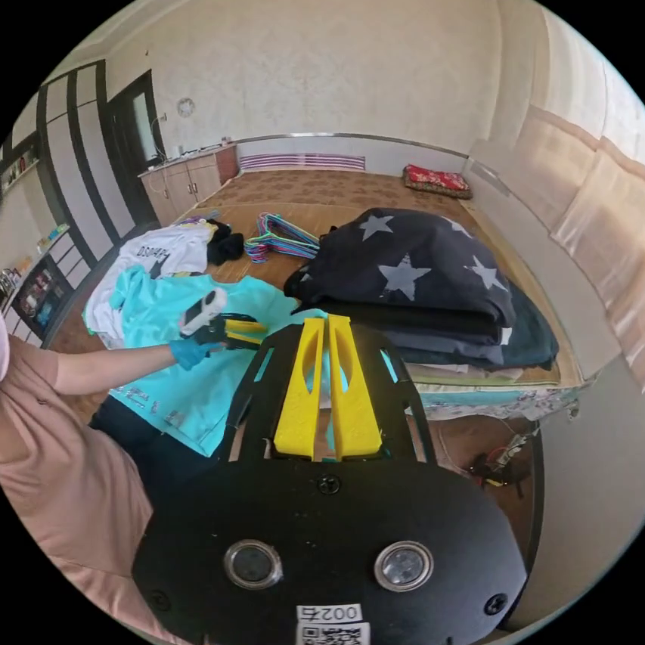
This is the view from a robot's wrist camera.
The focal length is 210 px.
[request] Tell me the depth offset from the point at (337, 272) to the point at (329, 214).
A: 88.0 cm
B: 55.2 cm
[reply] A
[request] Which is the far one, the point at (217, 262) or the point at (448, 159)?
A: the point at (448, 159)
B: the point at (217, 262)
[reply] A
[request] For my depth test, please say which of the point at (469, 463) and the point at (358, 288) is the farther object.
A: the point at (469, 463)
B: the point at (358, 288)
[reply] A
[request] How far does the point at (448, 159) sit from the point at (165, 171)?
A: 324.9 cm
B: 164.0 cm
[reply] A
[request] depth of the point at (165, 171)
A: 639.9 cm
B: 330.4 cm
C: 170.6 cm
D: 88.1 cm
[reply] C
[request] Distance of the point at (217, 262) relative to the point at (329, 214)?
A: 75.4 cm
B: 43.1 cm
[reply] A
